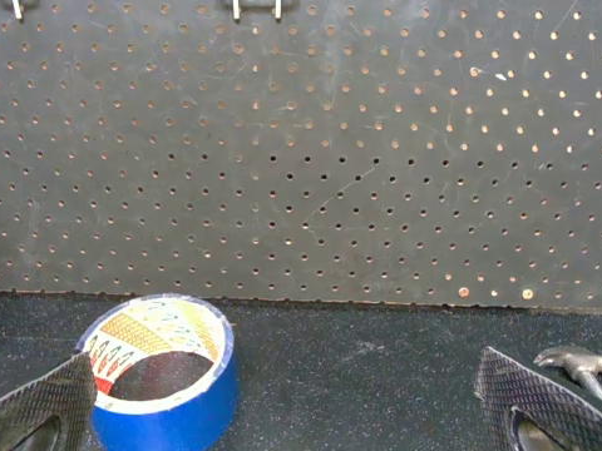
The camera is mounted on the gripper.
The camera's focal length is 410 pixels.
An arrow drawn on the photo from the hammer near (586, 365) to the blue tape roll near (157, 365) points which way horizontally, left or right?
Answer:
Left.
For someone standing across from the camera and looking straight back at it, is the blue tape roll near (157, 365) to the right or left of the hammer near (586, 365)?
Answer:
Right.
